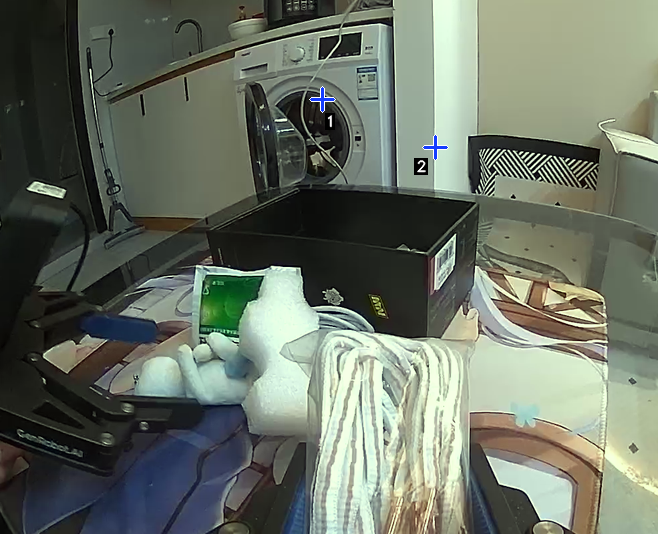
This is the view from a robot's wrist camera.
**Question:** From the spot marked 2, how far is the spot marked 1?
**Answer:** 0.40 meters

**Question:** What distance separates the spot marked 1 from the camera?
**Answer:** 1.30 meters

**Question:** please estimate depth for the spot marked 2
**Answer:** 1.22 meters

